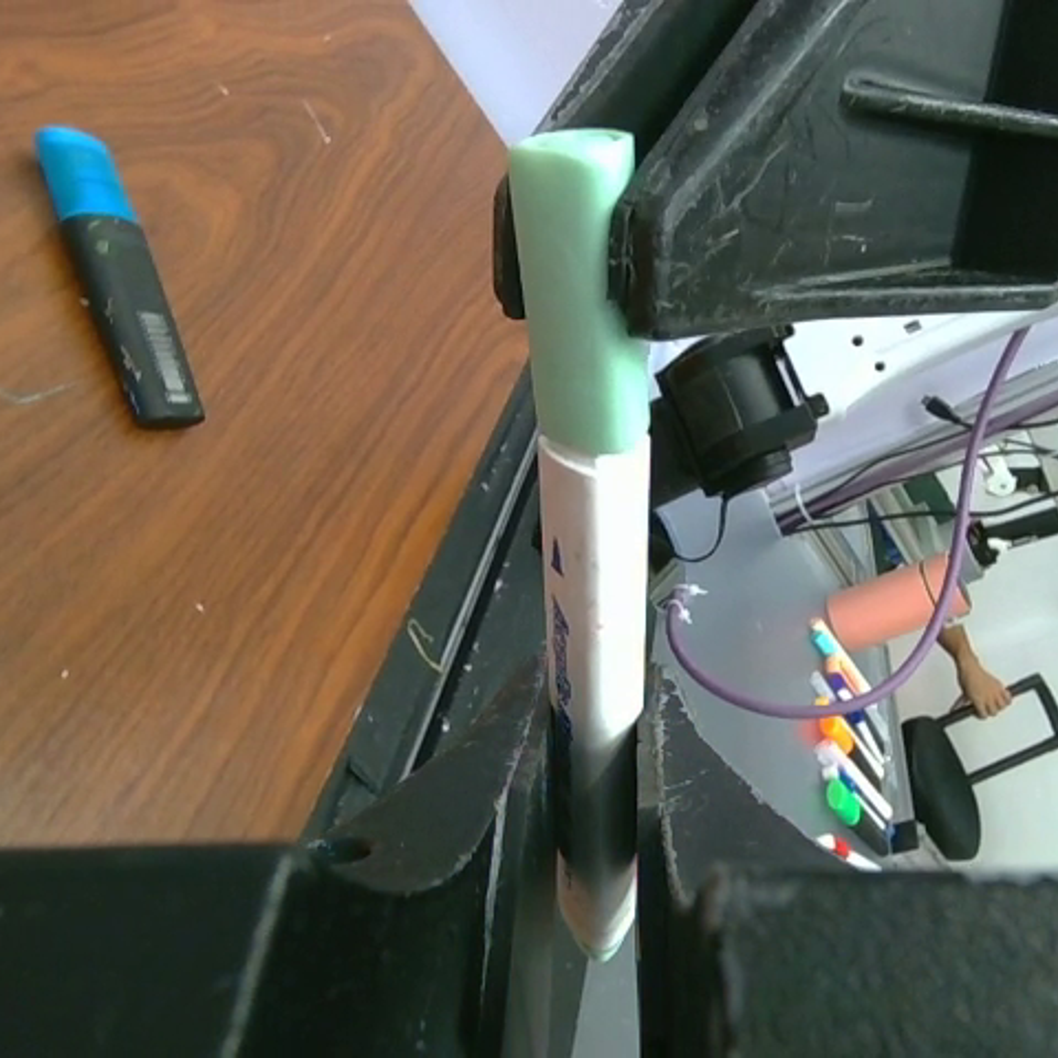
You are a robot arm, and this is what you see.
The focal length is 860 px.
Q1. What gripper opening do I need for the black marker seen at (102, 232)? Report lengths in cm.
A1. 2.3 cm.

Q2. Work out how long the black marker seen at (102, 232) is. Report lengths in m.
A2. 0.108 m.

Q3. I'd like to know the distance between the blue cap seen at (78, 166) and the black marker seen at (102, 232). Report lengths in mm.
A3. 25 mm.

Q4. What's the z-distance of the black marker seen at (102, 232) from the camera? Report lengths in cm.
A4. 28.6 cm.

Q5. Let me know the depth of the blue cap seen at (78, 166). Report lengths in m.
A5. 0.287 m.

